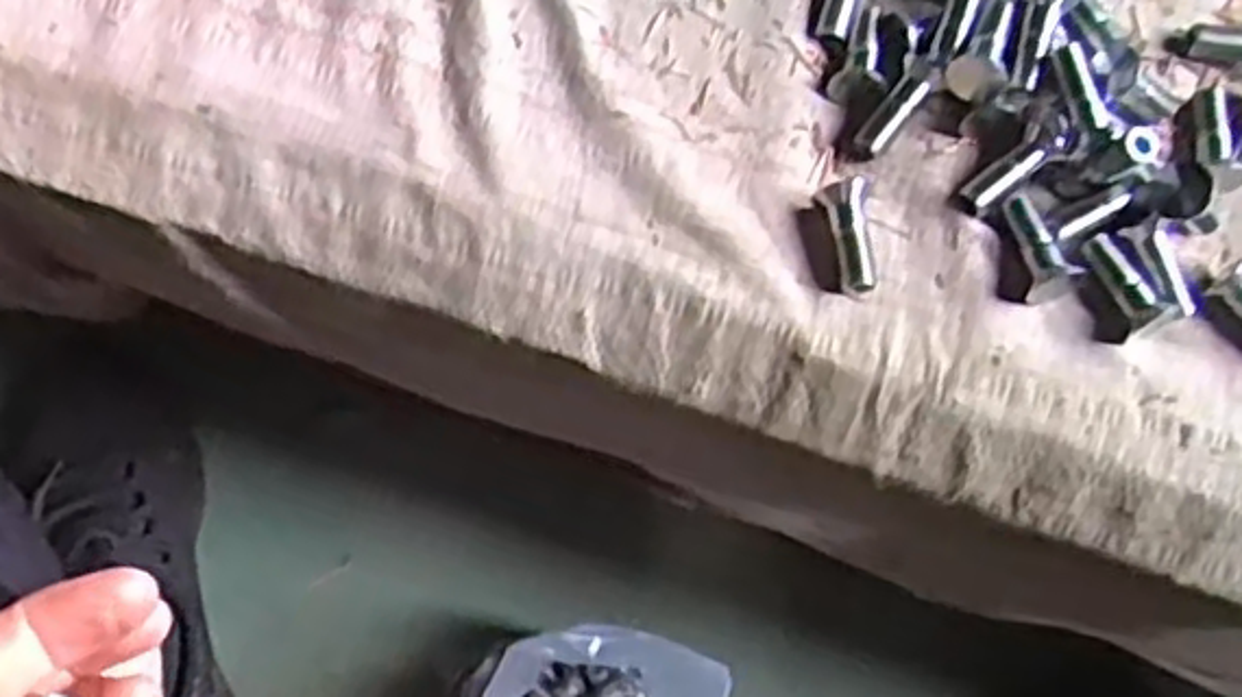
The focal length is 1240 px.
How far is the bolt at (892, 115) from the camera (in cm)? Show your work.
Edge pixels: (936, 62), (855, 158)
True size ≈ 4.3 cm
Size in pixels = sqrt((936 - 855)^2 + (158 - 62)^2) = 126 px
Depth = focal length * true size / size in pixels = 1240 * 4.3 / 126 = 42.3 cm
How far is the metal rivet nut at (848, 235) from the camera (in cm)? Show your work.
Edge pixels: (844, 177), (853, 296)
True size ≈ 3.8 cm
Size in pixels = sqrt((853 - 844)^2 + (296 - 177)^2) = 119 px
Depth = focal length * true size / size in pixels = 1240 * 3.8 / 119 = 39.6 cm
